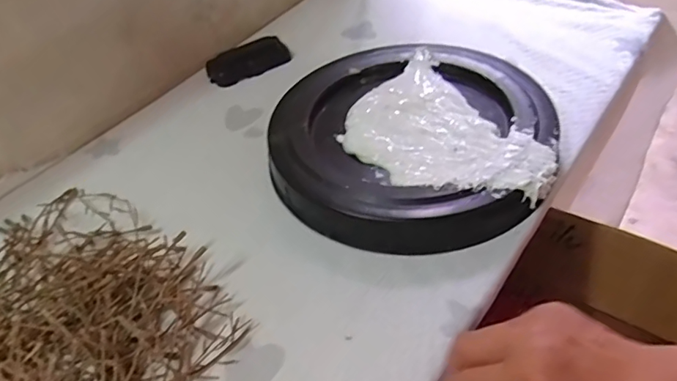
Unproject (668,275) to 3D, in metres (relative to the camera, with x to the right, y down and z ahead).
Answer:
(0.372, 0.095, 0.576)

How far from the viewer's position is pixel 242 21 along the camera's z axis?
2.533ft

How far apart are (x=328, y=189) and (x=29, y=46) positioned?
0.357 metres

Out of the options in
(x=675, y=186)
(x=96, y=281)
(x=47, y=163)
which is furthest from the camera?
(x=675, y=186)

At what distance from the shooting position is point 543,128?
46.7 cm

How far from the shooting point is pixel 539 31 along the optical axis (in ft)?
2.144

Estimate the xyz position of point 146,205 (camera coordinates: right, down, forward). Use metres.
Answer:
(-0.192, 0.015, 0.514)

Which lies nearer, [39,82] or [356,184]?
[356,184]

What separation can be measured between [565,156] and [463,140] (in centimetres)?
10.6

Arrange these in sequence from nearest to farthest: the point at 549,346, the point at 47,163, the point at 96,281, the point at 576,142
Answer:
the point at 549,346 < the point at 96,281 < the point at 576,142 < the point at 47,163

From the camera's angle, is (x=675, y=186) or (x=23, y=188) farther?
(x=675, y=186)

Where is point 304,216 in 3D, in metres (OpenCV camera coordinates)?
(-0.031, 0.024, 0.465)

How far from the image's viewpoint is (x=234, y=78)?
2.139 feet

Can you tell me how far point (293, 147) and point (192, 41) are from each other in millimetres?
307

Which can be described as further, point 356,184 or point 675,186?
point 675,186

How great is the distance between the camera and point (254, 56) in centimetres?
64.8

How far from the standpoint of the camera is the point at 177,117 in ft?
2.005

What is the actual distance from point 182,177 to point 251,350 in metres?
0.231

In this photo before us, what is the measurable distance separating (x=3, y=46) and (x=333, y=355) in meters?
0.450

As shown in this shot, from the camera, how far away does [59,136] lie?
1.912 feet

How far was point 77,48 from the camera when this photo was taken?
564 millimetres

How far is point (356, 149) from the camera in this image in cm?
49.1

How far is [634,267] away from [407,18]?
16.88 inches
